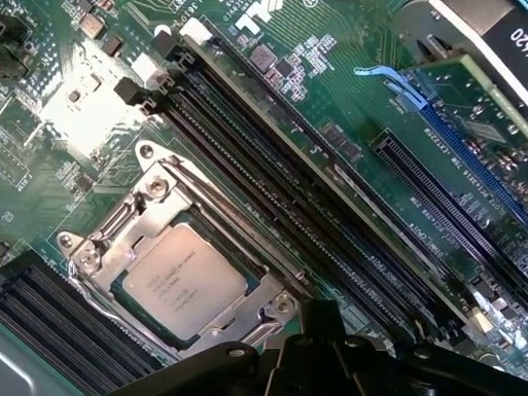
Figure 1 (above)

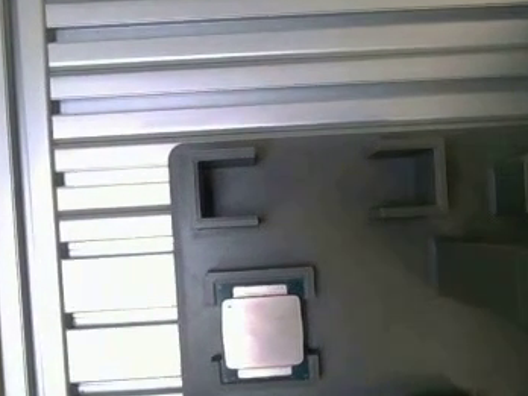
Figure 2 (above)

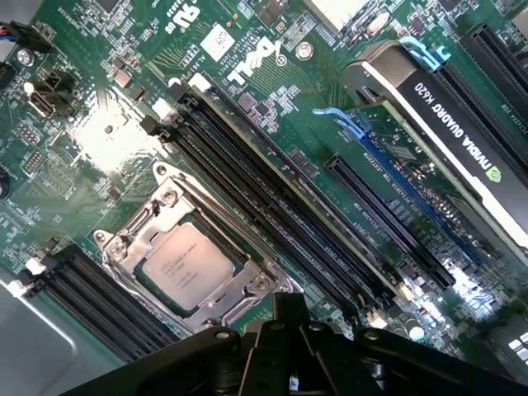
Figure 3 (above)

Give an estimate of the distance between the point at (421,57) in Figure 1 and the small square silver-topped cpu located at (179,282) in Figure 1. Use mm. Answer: 122
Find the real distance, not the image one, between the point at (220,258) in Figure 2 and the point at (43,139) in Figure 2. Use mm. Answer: 117
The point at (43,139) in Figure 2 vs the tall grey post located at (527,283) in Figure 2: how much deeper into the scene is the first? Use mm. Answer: 134
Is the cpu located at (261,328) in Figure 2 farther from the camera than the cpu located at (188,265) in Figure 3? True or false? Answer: true
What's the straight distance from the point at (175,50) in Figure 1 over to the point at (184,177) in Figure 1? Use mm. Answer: 48
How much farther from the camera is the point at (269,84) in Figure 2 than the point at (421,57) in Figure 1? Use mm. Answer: 223
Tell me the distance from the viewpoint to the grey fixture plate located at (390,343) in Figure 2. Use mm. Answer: 322
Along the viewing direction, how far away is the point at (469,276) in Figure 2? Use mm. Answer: 265
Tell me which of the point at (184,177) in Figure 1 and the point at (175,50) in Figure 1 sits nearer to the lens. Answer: point at (175,50) in Figure 1
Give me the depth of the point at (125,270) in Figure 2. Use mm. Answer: 328
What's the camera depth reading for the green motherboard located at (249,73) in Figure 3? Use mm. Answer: 158
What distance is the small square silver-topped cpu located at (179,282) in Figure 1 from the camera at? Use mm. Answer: 168
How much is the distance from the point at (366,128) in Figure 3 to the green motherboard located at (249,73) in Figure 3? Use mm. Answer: 64
